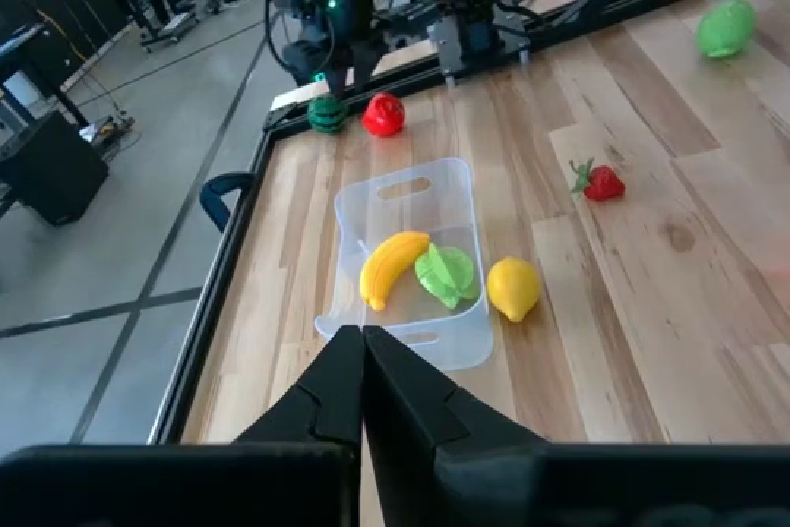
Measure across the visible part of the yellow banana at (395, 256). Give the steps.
Real size ~ 8.4 cm
Edges: (363, 300), (413, 232)
Size in the image = sqrt((413 - 363)**2 + (300 - 232)**2) = 84 px
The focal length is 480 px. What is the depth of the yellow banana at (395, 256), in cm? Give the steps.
Distance = focal length * real size / size in the image = 480 * 8.4 / 84 = 48.0 cm
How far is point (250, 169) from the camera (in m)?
0.790
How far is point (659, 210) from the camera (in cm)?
41.8
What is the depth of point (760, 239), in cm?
36.2
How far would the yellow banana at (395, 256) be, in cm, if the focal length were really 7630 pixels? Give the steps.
Distance = focal length * real size / size in the image = 7630 * 8.4 / 84 = 763.0 cm
